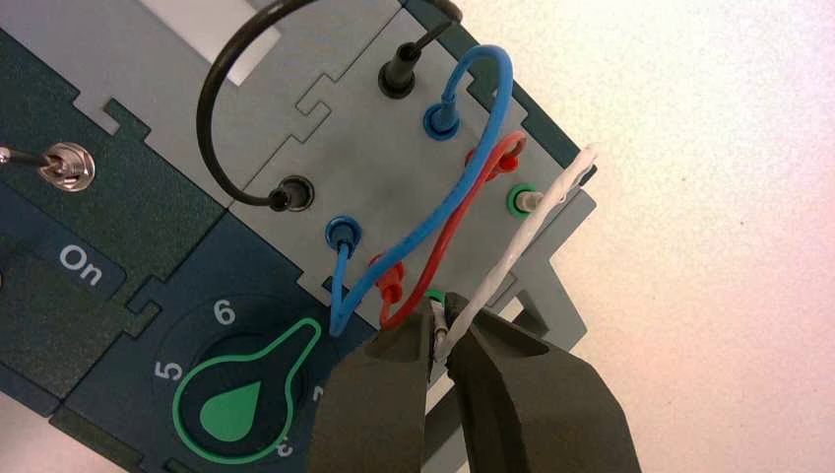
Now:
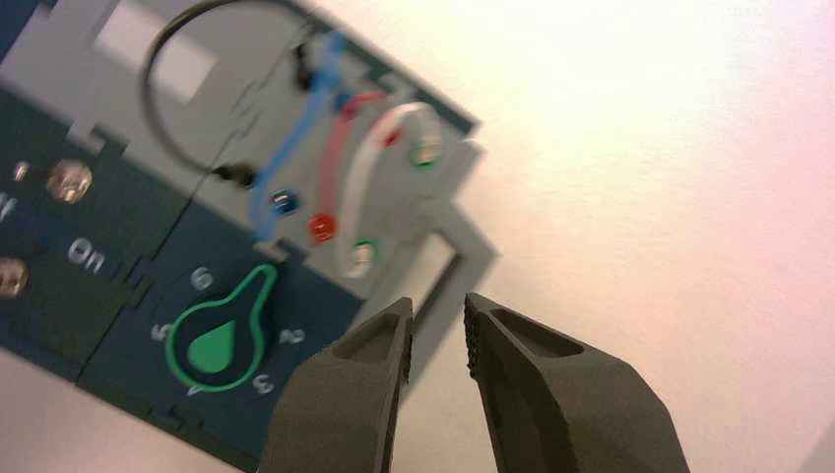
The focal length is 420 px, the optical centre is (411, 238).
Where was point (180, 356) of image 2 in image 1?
[189, 417]
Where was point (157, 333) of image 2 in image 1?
[160, 372]
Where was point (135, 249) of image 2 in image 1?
[144, 266]
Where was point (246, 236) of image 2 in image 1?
[286, 268]
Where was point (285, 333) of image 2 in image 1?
[317, 389]
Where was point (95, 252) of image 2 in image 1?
[91, 264]
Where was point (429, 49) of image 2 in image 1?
[523, 50]
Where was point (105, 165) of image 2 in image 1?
[117, 153]
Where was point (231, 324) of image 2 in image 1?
[258, 386]
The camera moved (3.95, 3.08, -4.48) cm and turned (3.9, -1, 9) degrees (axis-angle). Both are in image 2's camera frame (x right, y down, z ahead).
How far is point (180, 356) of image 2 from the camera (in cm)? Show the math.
In image 1: (189, 417)
Lens distortion: small
With the camera's turn undone = (189, 417) rotated by (-3.9, 1, -9) degrees = (224, 483)
Disparity in y = 483 - 356 = 127 px
Pixels from centre = 483 - 238 = 245 px
Depth = (focal length × move down - pixels from centre × move ahead) / disparity = (420 × 3.08 - 245 × (-4.48)) / 127 = (1293.6 - (-1097.6)) / 127 = 2391.2 / 127 = 18.8 cm
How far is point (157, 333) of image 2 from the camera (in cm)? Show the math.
In image 1: (160, 372)
Lens distortion: small
With the camera's turn undone = (160, 372) rotated by (-3.9, 1, -9) degrees = (190, 441)
Disparity in y = 441 - 333 = 108 px
Pixels from centre = 441 - 238 = 203 px
Depth = (focal length × move down - pixels from centre × move ahead) / disparity = (420 × 3.08 - 203 × (-4.48)) / 108 = (1293.6 - (-909.44)) / 108 = 2203.04 / 108 = 20.4 cm
